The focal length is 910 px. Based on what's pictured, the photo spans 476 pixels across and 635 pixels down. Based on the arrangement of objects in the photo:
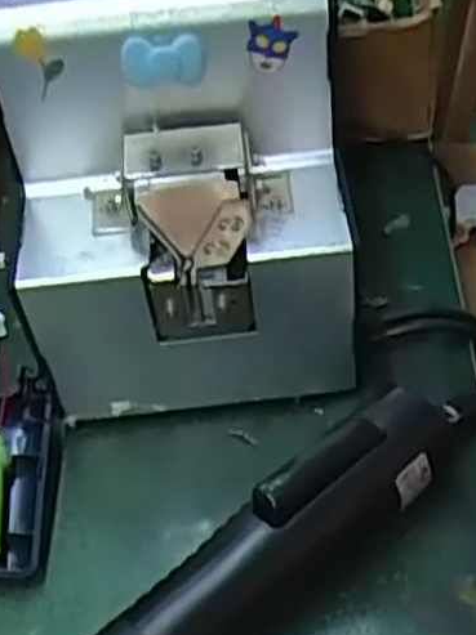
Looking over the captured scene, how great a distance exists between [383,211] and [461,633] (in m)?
0.237

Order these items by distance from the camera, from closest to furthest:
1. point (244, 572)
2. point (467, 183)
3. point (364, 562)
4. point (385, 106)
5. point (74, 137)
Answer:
point (244, 572) < point (364, 562) < point (74, 137) < point (385, 106) < point (467, 183)

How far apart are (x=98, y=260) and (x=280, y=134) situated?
0.084 metres

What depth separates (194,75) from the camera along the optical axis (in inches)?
13.27

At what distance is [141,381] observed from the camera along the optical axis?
36.7cm

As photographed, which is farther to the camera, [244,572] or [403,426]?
[403,426]

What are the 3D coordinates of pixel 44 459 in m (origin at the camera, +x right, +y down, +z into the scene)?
(-0.075, 0.055, 0.352)

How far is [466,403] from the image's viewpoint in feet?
1.174

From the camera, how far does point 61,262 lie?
0.335 meters

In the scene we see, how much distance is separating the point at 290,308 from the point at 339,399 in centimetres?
5.1

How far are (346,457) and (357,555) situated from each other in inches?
1.51

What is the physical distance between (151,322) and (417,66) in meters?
0.218

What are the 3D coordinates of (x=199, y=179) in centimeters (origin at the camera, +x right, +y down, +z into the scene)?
(-1.3, -4.7, 32.8)

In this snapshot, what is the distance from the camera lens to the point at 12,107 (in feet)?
1.136

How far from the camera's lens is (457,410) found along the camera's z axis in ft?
1.142

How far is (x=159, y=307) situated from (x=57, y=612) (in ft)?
0.382

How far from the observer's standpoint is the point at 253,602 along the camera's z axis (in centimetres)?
29.1

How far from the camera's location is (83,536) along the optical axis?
342 mm

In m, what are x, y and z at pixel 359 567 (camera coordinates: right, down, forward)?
(0.043, 0.089, 0.316)

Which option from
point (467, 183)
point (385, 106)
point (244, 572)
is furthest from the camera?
point (467, 183)

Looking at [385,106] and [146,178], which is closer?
[146,178]

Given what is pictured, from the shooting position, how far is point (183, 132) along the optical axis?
34.2 cm

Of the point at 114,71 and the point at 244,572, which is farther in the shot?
the point at 114,71
